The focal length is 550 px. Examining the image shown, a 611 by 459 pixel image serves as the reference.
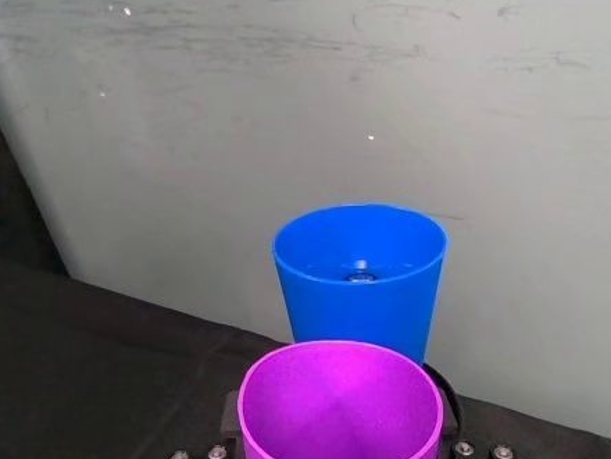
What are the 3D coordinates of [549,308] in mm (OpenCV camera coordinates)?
(285, 92, 642)

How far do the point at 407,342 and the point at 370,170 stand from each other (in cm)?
46.9

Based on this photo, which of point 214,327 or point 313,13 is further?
point 313,13

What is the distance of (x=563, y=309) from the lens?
24.99 inches

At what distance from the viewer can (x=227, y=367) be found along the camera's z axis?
1.288 feet

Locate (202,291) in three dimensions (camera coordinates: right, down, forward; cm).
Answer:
(-17.4, 10.4, 91.8)

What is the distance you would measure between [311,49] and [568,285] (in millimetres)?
389

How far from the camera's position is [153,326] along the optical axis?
44.1cm

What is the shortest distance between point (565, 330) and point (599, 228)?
0.146m

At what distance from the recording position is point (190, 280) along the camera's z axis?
0.915 meters

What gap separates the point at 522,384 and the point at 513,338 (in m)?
0.079

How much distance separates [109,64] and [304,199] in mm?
328

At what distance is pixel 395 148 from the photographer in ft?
2.031

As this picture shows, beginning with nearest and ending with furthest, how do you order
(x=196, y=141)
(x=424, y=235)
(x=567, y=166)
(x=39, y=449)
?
(x=424, y=235)
(x=39, y=449)
(x=567, y=166)
(x=196, y=141)

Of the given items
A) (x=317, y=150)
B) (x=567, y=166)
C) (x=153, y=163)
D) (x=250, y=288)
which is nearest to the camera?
(x=567, y=166)

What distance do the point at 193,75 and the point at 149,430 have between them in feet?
1.542

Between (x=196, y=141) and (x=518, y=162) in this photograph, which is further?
(x=196, y=141)

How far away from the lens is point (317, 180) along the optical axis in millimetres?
691

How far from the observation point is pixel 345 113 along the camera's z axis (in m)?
0.625

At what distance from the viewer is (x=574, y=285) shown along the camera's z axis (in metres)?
0.612

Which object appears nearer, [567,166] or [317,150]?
[567,166]

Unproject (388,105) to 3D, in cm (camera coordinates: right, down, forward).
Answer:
(9.0, -13.5, 59.7)

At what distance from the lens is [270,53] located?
0.627 m
